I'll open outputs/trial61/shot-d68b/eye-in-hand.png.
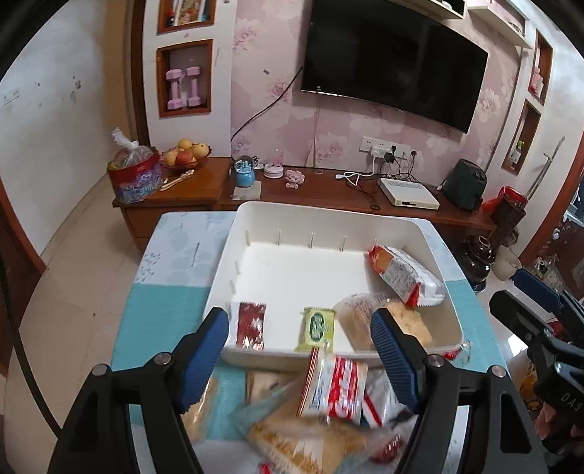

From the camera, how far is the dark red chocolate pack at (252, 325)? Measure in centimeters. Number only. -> 30.6
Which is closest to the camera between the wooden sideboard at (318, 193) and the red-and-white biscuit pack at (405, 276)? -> red-and-white biscuit pack
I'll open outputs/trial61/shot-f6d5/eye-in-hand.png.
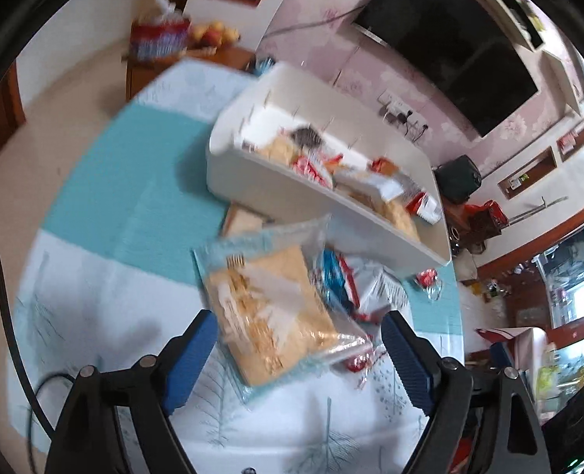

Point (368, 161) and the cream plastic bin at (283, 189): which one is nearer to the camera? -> cream plastic bin at (283, 189)
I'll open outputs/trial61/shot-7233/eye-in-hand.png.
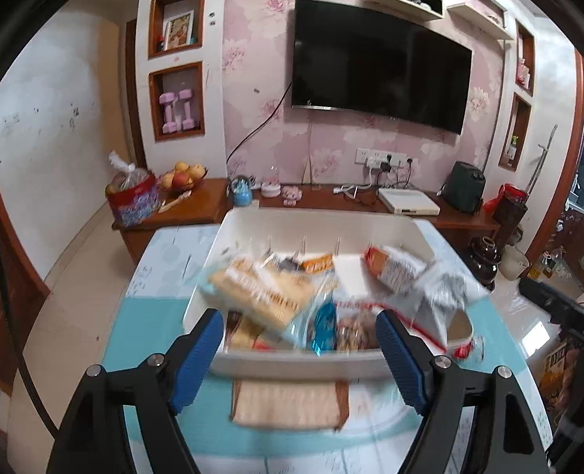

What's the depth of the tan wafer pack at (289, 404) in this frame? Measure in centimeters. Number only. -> 20.7
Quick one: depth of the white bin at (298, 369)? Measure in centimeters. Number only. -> 20.0
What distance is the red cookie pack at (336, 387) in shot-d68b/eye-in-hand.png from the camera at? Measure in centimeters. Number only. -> 18.6
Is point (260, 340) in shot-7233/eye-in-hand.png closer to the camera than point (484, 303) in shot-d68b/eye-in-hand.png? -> Yes
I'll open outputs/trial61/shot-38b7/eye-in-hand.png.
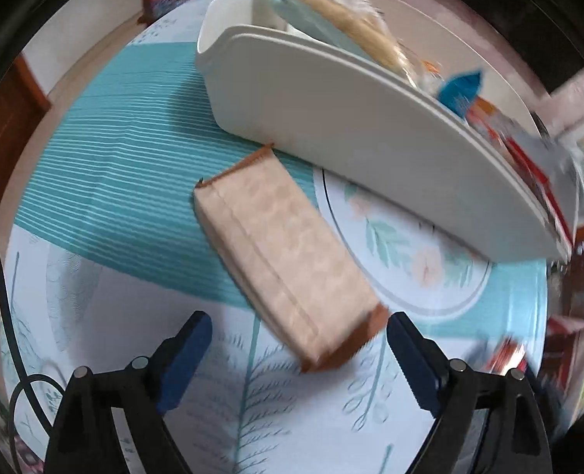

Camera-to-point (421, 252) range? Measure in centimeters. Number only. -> 15.3
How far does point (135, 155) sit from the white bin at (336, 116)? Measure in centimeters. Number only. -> 13.1
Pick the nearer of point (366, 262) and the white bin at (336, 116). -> white bin at (336, 116)
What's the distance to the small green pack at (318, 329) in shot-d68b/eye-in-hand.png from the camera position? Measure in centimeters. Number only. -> 30.2
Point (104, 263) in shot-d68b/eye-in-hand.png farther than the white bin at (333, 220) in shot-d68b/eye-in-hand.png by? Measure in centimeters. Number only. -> 72.3
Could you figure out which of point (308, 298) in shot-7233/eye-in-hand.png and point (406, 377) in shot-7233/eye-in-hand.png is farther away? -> point (308, 298) in shot-7233/eye-in-hand.png
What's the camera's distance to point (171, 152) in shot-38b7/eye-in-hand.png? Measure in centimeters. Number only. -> 13.6
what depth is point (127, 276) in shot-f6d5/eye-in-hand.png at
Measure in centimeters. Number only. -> 17.9
